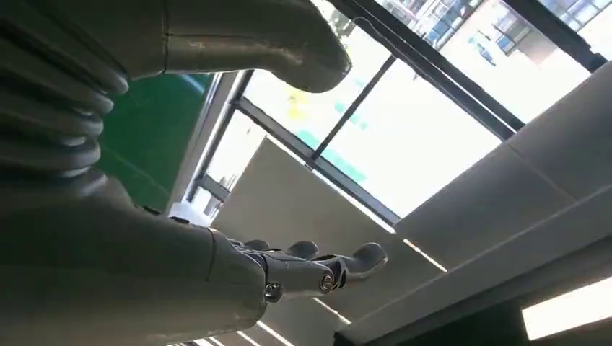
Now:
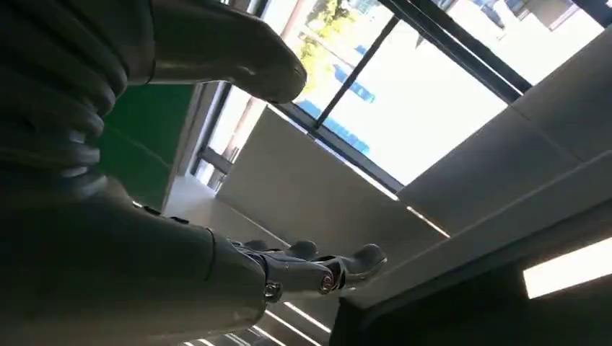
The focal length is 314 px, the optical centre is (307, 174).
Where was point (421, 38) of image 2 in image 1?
[416, 76]
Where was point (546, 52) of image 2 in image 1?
[537, 92]
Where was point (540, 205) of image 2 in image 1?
[537, 241]
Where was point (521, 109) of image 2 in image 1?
[515, 146]
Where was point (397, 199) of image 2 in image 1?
[393, 231]
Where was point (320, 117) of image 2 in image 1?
[318, 147]
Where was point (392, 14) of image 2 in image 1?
[389, 53]
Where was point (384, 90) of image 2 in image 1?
[381, 124]
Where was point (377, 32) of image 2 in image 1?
[377, 68]
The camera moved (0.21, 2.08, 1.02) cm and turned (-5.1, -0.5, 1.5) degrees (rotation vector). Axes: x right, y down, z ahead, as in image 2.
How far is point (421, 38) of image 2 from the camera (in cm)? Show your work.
Same point in image 1: (416, 76)
Lens distortion: small
With the camera's turn undone = (416, 76) rotated by (5.1, 0.5, -1.5) degrees = (420, 41)
Disparity in y = 41 - 38 = 3 px, too small to triangulate
Estimated depth: about 223.4 cm
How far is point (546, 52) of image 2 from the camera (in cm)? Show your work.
Same point in image 1: (537, 92)
Lens distortion: small
With the camera's turn undone = (537, 92) rotated by (5.1, 0.5, -1.5) degrees = (545, 54)
Disparity in y = 54 - 52 = 2 px, too small to triangulate
Estimated depth: about 201.8 cm
